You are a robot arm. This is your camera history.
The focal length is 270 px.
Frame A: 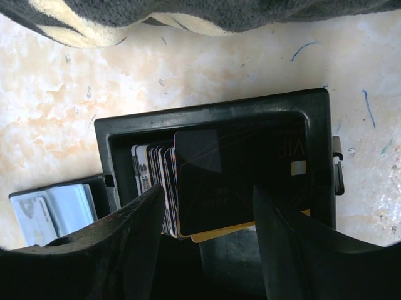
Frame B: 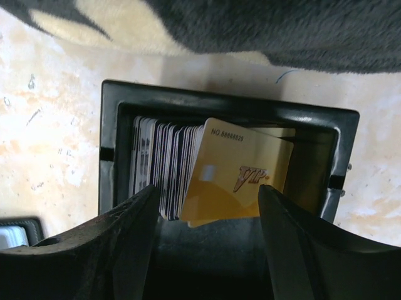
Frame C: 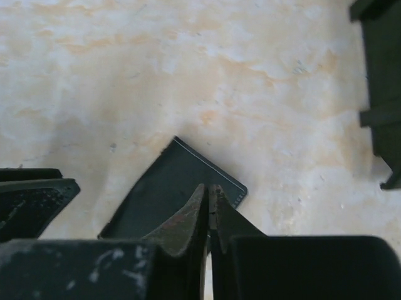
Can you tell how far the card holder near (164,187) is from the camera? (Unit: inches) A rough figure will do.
Approximately 9 in.

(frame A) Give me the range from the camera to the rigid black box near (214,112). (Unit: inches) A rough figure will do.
Roughly 5 in.

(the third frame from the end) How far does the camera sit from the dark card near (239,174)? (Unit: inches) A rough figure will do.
Roughly 5 in.

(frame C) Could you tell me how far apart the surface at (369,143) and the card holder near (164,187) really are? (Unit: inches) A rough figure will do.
approx 7 in

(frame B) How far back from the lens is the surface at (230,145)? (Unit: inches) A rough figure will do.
Estimated at 6 in.

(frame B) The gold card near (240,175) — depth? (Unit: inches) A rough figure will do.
Looks like 6 in.

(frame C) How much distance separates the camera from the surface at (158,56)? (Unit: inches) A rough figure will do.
It's 9 in away.

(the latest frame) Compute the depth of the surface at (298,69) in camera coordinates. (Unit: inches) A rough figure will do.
Somewhere near 9 in.

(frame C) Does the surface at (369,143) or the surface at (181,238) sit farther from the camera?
The surface at (369,143) is further.

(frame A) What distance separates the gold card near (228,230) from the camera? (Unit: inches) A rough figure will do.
I'd say 5 in.

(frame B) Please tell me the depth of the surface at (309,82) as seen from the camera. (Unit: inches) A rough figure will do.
Roughly 8 in.

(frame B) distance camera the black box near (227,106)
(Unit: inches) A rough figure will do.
Roughly 5 in.

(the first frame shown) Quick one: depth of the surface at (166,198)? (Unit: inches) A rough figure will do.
The surface at (166,198) sits about 6 in away.

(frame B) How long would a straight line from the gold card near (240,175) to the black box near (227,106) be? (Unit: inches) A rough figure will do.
Roughly 2 in.

